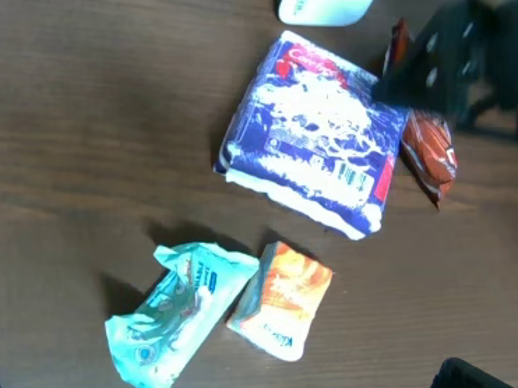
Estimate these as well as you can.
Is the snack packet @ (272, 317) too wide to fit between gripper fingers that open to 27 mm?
Yes
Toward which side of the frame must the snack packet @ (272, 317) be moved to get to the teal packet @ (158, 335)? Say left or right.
left
